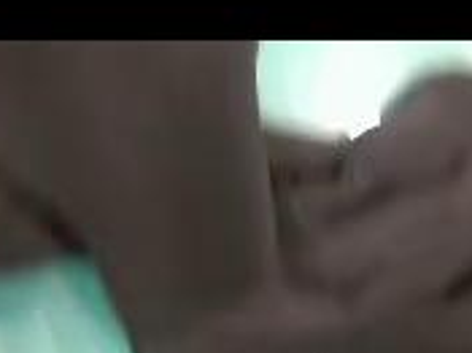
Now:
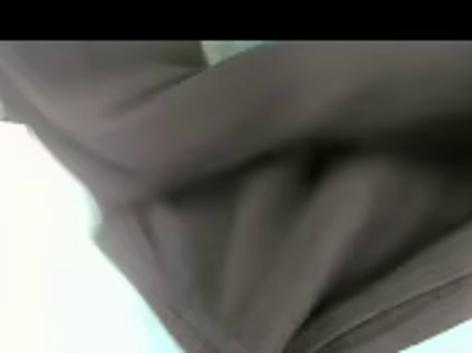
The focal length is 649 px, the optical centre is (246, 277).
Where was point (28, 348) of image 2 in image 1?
out of view
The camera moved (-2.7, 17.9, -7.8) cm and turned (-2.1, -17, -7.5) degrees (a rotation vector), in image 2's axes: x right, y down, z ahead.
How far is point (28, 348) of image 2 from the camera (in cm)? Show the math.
Same point in image 1: out of view, so can't triangulate
Estimated depth ≈ 38.5 cm
